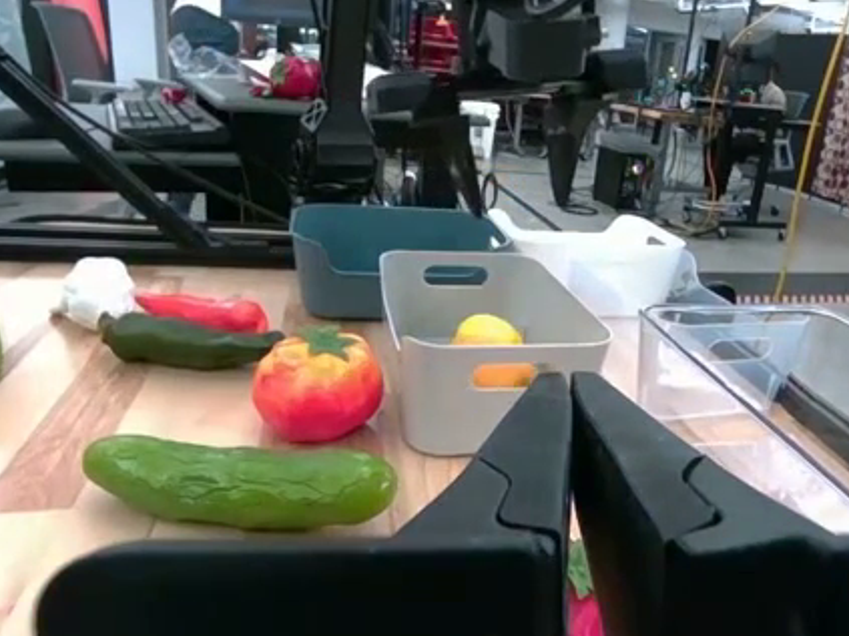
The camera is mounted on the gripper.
The toy tomato near 318,382 sits on which side of the fingers, left or right?
left
How far past the fingertips, in the pointing direction, is the toy tomato near 318,382 (mm)?
252 mm
